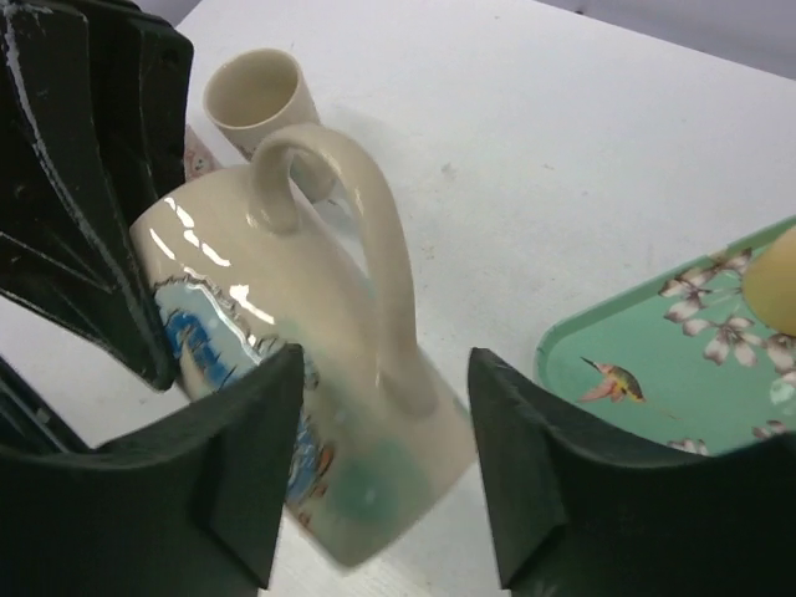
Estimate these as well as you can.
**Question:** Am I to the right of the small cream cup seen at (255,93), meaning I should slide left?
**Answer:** yes

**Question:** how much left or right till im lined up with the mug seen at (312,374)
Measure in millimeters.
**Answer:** Looks like 23 mm left.

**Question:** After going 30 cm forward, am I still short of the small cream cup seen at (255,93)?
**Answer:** yes

